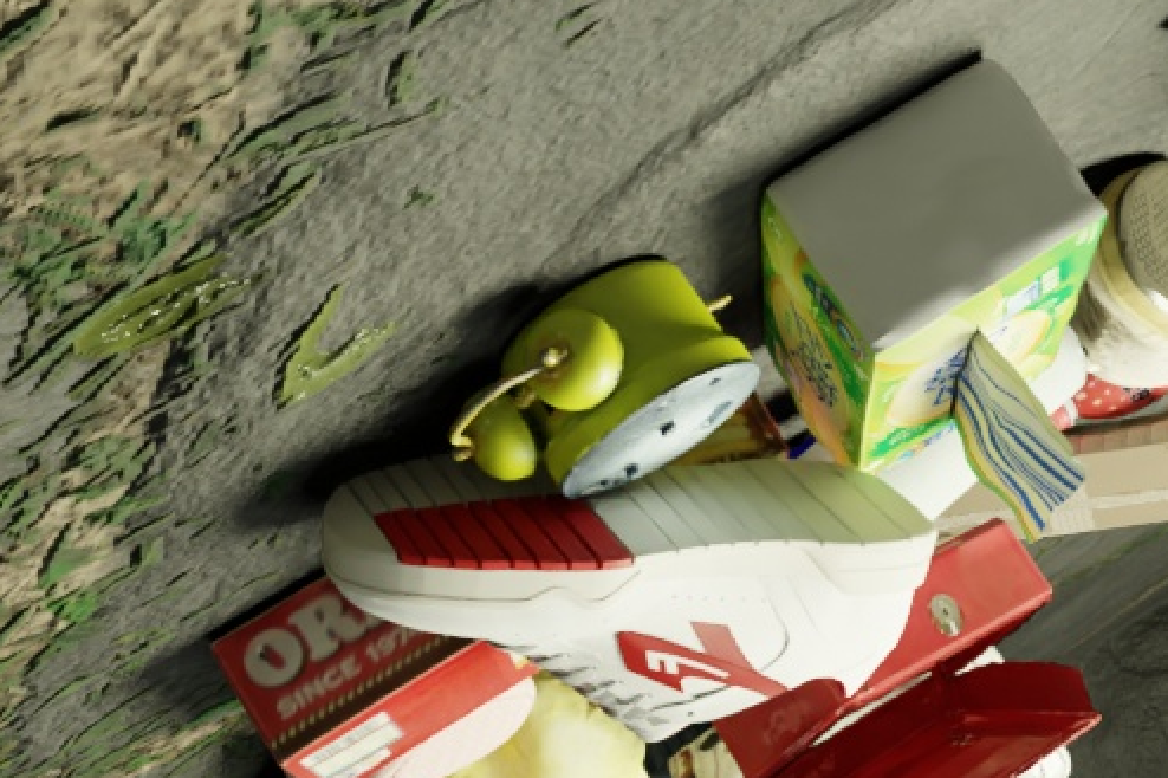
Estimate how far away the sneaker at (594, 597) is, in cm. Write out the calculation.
Edges: (322, 567), (931, 559)
Physical size parallel to the image plane ≈ 23.1 cm
Apparent size = √((931 - 322)² + (567 - 559)²) = 609 px
Focal length ≈ 2170 px
Distance = focal length × physical size / apparent size = 2170 × 23.1 / 609 = 82.3 cm
